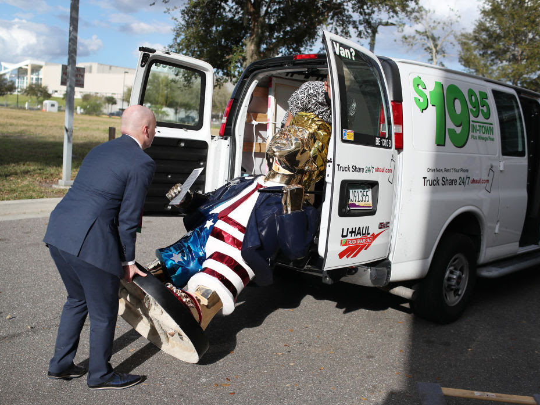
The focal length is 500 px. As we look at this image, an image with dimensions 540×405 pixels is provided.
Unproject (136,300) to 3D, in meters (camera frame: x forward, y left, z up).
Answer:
(3.24, 0.86, -0.63)

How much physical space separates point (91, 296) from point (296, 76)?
341cm

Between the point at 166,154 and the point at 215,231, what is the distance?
1.84m

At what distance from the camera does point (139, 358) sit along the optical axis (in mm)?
3516

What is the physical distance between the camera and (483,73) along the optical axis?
65.8ft

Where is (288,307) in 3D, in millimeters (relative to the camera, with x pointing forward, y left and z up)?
(4717, -169, -981)

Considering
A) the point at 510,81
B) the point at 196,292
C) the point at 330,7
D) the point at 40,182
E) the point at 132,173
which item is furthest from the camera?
the point at 510,81

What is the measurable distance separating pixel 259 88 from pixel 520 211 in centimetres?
297

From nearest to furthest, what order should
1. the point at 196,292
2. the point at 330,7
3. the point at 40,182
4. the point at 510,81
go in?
the point at 196,292, the point at 40,182, the point at 330,7, the point at 510,81

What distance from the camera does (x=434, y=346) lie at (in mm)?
4062

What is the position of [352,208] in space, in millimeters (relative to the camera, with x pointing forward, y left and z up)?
(3444, -565, -44)

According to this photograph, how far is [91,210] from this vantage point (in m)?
2.75

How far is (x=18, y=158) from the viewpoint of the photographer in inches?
523

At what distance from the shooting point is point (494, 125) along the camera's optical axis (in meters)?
4.64

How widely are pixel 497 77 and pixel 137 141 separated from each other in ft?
63.5

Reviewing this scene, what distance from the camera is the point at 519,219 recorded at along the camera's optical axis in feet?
16.9

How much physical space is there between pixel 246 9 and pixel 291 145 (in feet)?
35.0

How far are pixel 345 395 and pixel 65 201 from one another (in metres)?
2.09

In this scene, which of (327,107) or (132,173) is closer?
(132,173)

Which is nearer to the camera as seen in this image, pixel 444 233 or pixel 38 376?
pixel 38 376

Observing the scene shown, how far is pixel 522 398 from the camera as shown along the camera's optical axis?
10.5ft

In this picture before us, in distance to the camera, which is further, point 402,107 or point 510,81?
point 510,81

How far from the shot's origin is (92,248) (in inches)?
107
